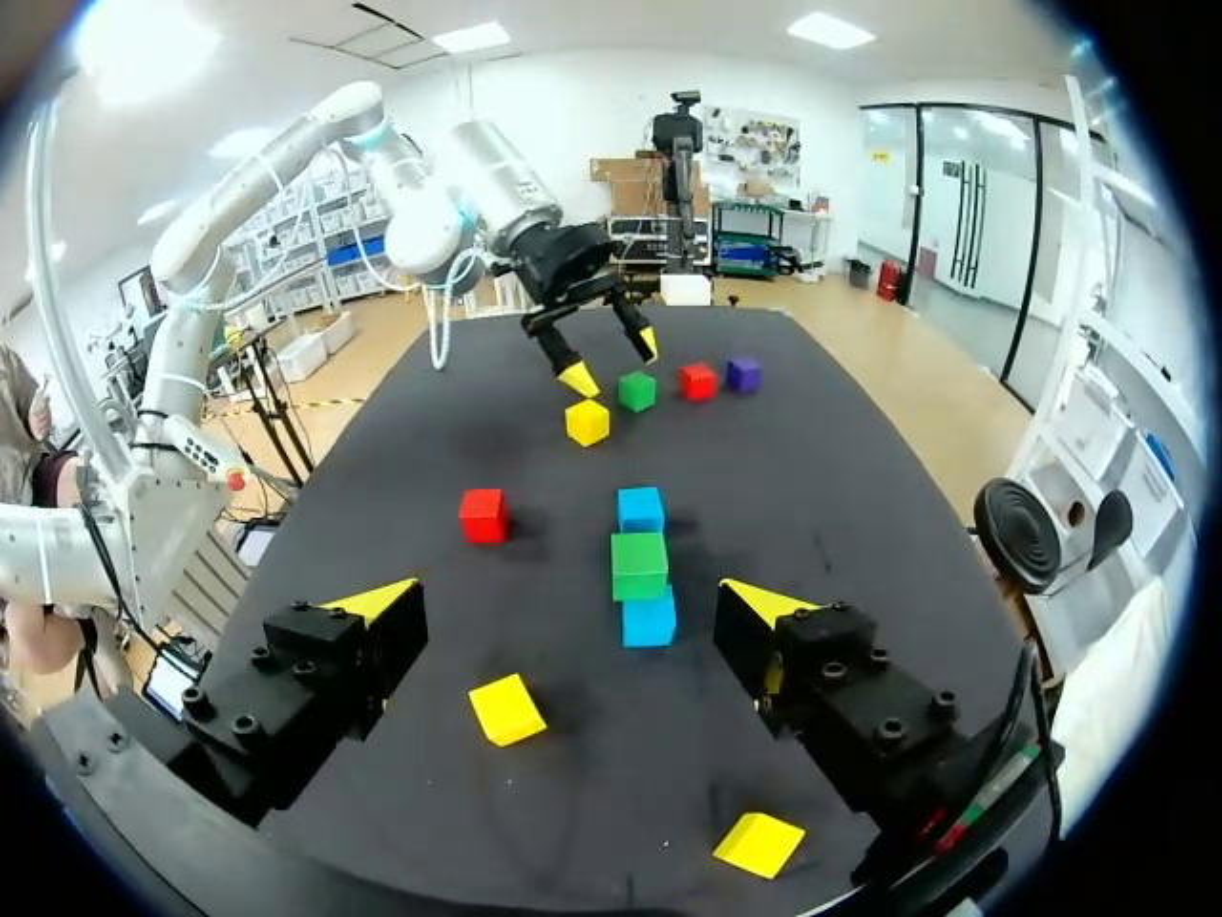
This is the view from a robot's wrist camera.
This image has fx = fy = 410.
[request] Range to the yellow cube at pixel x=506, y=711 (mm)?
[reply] 172
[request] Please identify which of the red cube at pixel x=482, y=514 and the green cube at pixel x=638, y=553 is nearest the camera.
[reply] green cube
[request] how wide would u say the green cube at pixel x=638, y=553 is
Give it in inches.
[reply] 1.2
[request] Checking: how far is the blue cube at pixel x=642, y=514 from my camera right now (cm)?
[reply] 28.0
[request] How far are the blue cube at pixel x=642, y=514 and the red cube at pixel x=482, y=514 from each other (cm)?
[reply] 11.6
